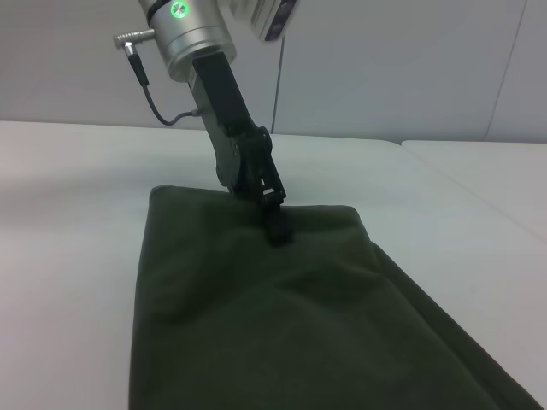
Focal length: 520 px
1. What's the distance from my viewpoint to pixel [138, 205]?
513 millimetres
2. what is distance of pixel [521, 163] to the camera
810 millimetres
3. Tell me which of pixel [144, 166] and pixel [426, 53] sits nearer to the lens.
pixel [144, 166]
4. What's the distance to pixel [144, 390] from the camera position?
280 millimetres
